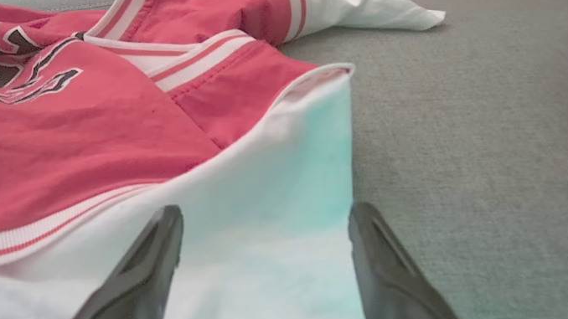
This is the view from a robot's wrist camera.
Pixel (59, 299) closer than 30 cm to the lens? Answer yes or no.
yes
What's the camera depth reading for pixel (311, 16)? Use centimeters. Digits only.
25
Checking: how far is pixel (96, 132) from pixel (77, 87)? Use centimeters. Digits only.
4
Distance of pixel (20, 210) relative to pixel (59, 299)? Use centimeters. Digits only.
4
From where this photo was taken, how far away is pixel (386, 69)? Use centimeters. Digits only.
23
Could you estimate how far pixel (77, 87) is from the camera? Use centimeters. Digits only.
18
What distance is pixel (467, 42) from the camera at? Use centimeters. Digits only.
25
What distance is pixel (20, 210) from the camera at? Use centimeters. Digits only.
14
